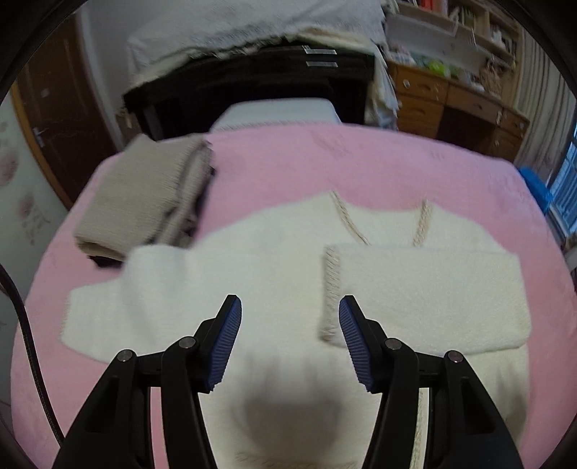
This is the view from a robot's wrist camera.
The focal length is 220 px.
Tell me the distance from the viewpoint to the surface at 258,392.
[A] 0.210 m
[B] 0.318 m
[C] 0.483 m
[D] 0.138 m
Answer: A
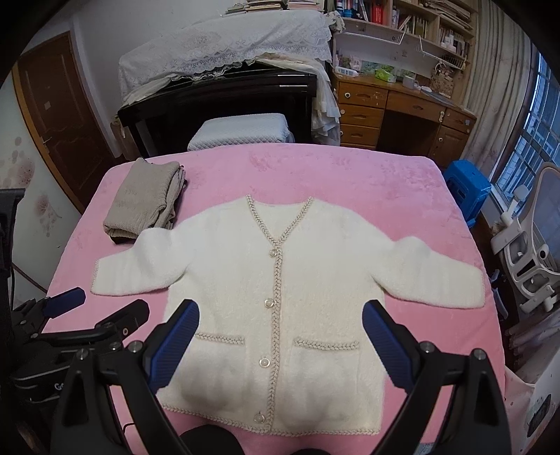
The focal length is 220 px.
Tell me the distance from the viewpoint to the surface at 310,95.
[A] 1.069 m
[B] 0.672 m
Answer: A
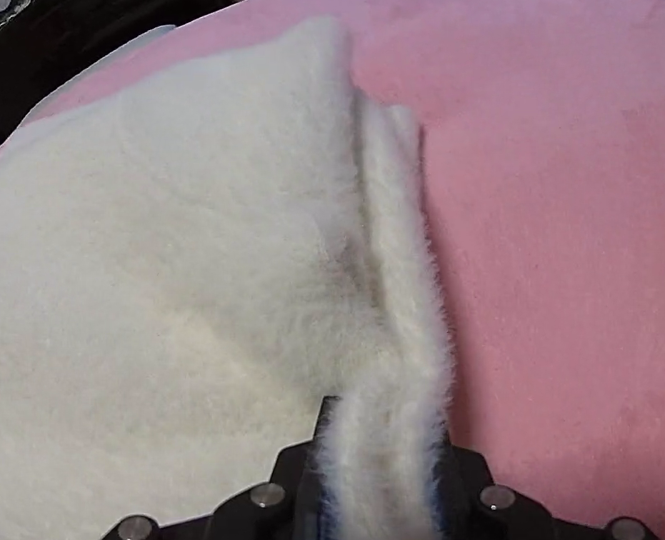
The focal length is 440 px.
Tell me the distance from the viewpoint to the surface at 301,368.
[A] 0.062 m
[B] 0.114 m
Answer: B
